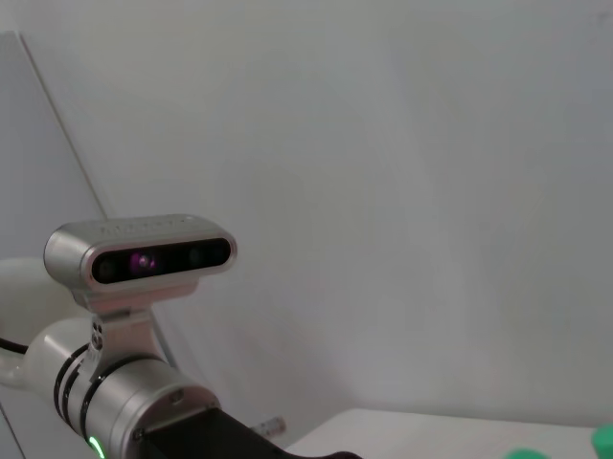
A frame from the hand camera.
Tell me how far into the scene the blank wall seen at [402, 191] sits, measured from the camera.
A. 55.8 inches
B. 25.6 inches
B
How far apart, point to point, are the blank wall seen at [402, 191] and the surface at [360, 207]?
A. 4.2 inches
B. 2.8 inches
B
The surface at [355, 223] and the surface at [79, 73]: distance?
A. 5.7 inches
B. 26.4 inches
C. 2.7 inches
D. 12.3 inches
B
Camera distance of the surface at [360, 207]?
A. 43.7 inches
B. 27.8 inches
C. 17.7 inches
B
